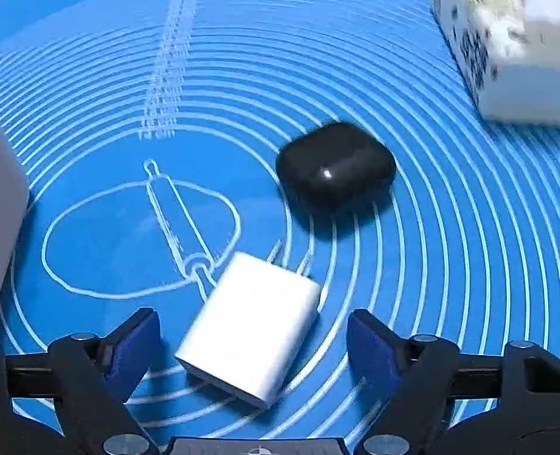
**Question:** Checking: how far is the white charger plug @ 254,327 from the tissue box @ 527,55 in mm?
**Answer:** 187 millimetres.

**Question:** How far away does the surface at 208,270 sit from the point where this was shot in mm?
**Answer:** 185 millimetres.

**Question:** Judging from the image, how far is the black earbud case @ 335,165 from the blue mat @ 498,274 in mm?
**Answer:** 87 millimetres.

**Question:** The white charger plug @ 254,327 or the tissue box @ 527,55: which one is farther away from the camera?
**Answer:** The tissue box.

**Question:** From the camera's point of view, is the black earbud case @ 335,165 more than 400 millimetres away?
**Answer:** No.

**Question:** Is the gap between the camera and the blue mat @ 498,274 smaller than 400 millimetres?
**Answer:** Yes.

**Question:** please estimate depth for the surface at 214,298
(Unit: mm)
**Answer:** 153 millimetres.

